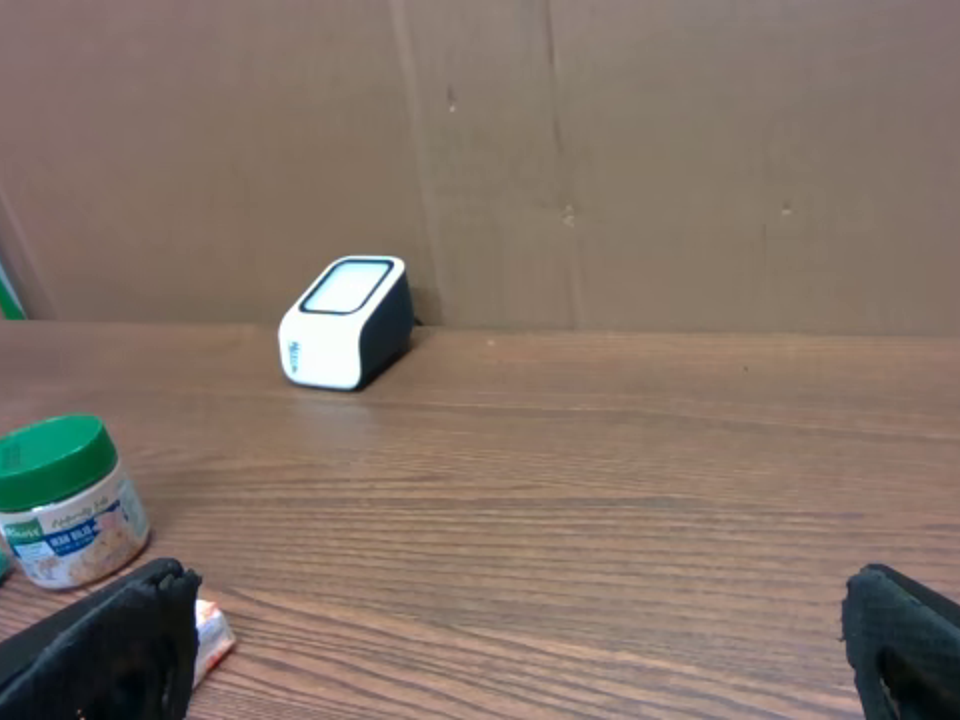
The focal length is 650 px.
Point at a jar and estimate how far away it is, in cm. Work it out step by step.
Location: (51, 479)
Opposite edges: (26, 429), (100, 576)
Apparent size = sqrt((100 - 26)**2 + (576 - 429)**2) = 165 px
True size ~ 9.7 cm
Distance = focal length * true size / apparent size = 650 * 9.7 / 165 = 38.2 cm
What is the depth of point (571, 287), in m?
0.64
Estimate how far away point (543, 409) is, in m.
0.52
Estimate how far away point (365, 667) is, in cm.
30.9
